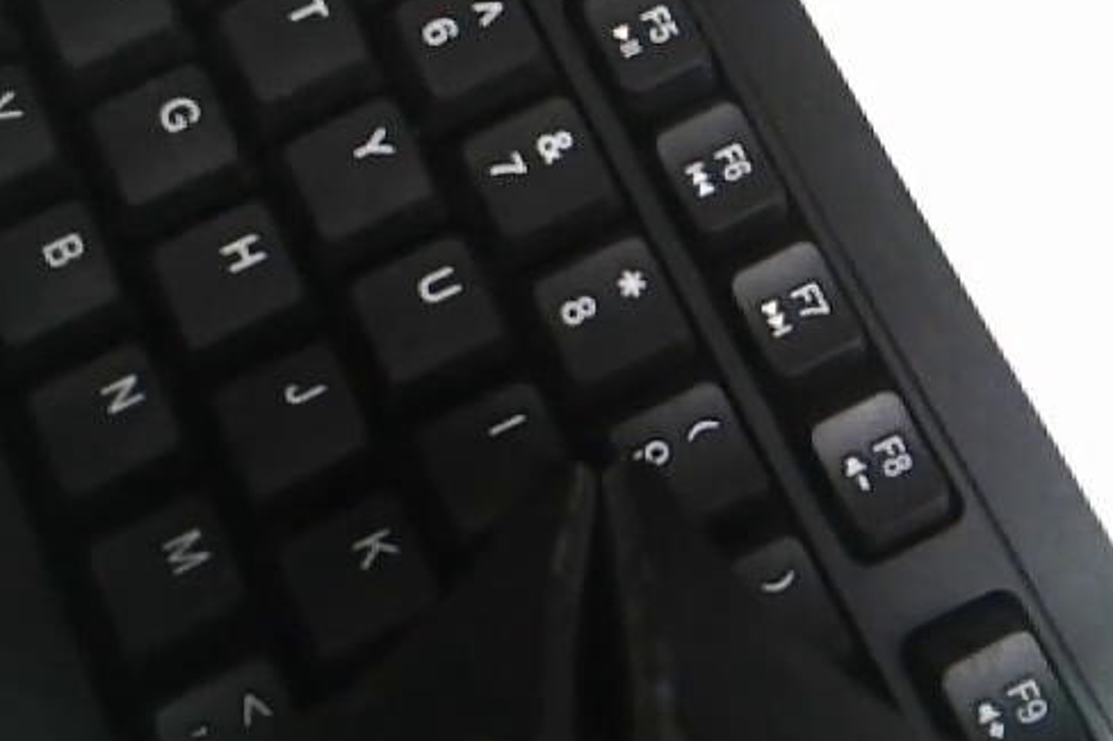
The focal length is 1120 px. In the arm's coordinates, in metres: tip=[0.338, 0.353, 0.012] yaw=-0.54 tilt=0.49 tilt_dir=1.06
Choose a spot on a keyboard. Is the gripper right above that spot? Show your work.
Keyboard: at (359, 156)
Going straight down, the gripper lands at: (596, 595)
Gap right in the image ~ -0.029 m
Gap up in the image ~ 0.051 m
Image right, in the arm's axes = (cos(yaw), sin(yaw)) = (cos(-0.54), sin(-0.54)) = (0.858, -0.514)
Image up, in the arm's axes = (-sin(yaw), cos(yaw)) = (0.514, 0.858)
Move = gap right * image right + gap up * image up = -0.029 * (0.858, -0.514) + 0.051 * (0.514, 0.858) = (0.001, 0.059) m
Goal = tip + move = (0.338, 0.353) + (0.001, 0.059) = (0.339, 0.412) m
Length of the move = sqrt(0.001**2 + 0.059**2) = 0.059 m
Lined up (within 0.02 m)? 0.059 >= 0.02, so no
